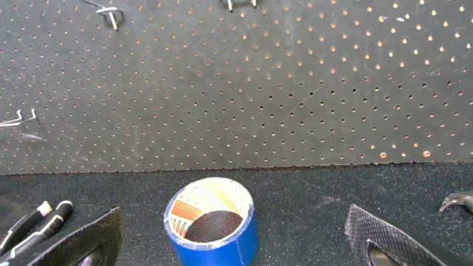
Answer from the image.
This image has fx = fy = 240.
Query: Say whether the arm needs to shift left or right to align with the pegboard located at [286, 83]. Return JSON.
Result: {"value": "right"}
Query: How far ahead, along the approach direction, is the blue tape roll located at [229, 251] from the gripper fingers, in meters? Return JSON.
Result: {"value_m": 0.062}
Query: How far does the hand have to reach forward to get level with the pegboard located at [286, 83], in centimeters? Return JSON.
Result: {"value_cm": 22.3}
